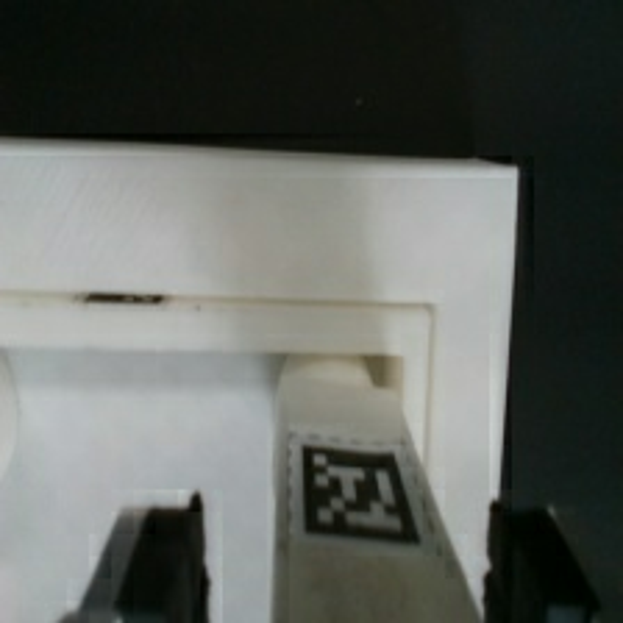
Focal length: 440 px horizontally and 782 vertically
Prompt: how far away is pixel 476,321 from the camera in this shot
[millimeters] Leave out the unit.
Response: 115

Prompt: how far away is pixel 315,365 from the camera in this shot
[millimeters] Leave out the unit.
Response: 120

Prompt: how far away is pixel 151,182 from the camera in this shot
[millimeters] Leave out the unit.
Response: 106

